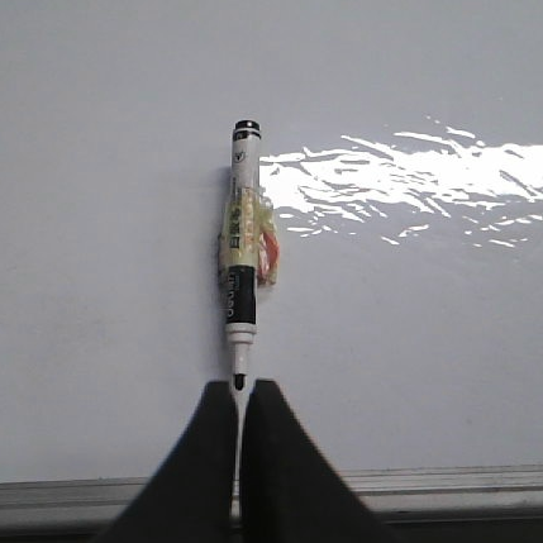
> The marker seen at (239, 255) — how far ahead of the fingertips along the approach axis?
Around 18.1 cm
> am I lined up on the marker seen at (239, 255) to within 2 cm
No
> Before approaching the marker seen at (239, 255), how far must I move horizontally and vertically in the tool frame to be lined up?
Right 0.3 cm; down 3.6 cm
